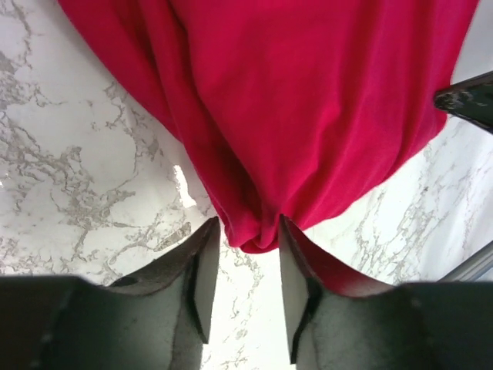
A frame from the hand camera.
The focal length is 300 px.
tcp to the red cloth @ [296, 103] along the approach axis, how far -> Roughly 40 millimeters
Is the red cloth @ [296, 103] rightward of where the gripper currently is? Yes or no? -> Yes
